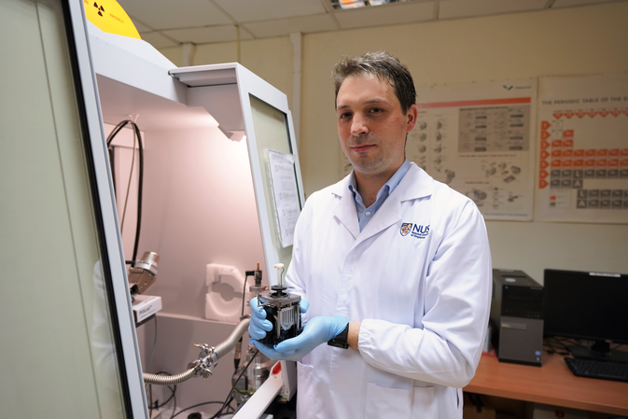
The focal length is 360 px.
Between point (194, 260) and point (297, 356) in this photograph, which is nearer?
point (297, 356)

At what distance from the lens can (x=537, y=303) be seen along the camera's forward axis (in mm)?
1741

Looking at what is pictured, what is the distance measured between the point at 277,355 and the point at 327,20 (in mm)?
2064

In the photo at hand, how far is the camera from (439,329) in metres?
0.88

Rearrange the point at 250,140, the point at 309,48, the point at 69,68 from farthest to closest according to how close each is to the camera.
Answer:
the point at 309,48 > the point at 250,140 > the point at 69,68

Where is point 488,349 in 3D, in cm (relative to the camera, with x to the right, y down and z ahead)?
(91, 73, 188)

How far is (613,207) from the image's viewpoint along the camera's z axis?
80.5 inches

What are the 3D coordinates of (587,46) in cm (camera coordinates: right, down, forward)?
(155, -92, 206)

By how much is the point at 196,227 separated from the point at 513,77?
2.03 metres

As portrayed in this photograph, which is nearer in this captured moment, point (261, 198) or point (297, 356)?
point (297, 356)

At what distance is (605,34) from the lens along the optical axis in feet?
6.66

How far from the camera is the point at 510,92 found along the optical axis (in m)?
2.17

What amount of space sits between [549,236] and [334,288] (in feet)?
5.64

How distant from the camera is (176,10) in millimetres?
2164

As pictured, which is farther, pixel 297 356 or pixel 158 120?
pixel 158 120

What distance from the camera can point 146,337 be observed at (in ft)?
6.33

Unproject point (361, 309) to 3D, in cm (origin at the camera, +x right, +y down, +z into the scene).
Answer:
(13, 28, 102)

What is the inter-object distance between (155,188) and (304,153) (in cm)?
105

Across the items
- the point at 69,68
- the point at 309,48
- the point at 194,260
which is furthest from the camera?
the point at 309,48

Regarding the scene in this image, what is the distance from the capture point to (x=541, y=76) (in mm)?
2124

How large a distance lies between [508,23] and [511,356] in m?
1.87

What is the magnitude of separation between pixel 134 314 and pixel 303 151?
1.62 metres

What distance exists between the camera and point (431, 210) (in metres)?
1.01
